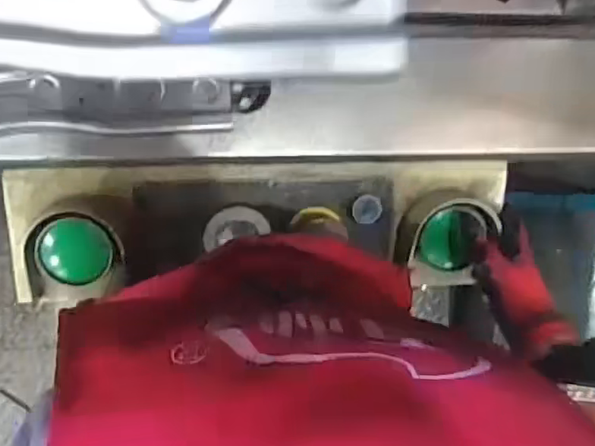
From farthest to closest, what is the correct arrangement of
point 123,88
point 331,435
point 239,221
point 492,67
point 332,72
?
point 492,67
point 239,221
point 123,88
point 332,72
point 331,435

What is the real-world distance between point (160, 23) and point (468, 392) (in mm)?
196

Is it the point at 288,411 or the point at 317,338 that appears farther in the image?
the point at 317,338

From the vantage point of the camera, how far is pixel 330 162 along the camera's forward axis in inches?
23.05

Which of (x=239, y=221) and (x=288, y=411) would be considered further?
(x=239, y=221)

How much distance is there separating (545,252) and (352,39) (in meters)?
1.479

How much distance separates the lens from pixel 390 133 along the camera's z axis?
576 millimetres

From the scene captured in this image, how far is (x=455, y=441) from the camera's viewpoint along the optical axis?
223mm

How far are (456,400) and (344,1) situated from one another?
0.164 m

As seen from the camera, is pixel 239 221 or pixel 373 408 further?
pixel 239 221

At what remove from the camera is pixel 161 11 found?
22.4 centimetres

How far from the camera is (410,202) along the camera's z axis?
0.603 m

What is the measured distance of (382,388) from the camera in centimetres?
23.5

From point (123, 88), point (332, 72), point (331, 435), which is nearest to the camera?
point (331, 435)

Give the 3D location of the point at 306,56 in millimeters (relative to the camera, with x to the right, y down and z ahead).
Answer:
(4, -67, 235)

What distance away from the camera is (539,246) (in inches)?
61.72

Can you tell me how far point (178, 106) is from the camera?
52.8 centimetres

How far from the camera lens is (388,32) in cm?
22.7

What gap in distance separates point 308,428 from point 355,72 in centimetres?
13.8

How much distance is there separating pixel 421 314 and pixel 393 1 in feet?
2.057

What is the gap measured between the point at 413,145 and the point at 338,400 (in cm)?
39.6

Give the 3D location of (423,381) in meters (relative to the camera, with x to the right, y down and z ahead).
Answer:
(0.052, 0.065, 0.245)

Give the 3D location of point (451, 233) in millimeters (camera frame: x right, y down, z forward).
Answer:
(155, 11, 604)
